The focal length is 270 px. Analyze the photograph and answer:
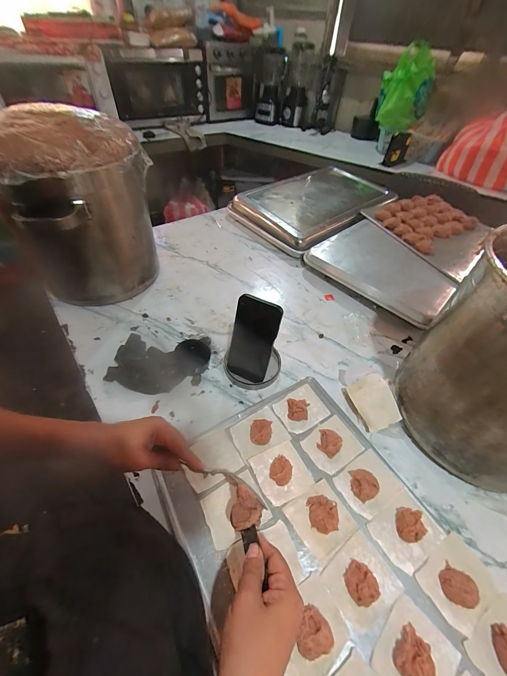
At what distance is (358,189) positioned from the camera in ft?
3.81

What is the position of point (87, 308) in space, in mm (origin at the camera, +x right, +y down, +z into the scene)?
(-405, -73, 654)

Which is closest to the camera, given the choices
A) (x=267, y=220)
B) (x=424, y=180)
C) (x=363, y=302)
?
(x=363, y=302)

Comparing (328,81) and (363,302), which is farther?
(328,81)

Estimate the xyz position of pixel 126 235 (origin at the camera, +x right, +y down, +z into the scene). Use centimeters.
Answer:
(-27.6, -22.1, 58.0)

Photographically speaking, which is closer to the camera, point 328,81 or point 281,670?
point 281,670

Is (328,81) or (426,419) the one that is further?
(328,81)

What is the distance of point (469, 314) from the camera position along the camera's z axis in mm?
343

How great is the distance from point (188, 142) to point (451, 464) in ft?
7.72

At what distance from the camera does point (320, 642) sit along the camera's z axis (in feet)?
0.97

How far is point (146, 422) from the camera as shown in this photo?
1.136 ft

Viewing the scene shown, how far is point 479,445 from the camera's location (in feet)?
1.22

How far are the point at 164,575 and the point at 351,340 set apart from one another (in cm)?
53.7

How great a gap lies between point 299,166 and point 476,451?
230.6 cm

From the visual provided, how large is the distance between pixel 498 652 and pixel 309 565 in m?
0.22

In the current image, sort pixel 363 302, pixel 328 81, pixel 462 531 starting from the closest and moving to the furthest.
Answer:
pixel 462 531, pixel 363 302, pixel 328 81

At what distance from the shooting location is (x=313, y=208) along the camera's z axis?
1024mm

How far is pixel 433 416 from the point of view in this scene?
0.42m

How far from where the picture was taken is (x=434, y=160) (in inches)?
64.25

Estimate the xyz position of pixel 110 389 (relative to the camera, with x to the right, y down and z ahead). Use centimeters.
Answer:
(-27.2, 9.8, 51.1)

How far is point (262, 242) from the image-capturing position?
0.90 meters

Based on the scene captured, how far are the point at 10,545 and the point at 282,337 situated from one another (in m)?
0.53

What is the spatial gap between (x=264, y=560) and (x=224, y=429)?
0.679ft
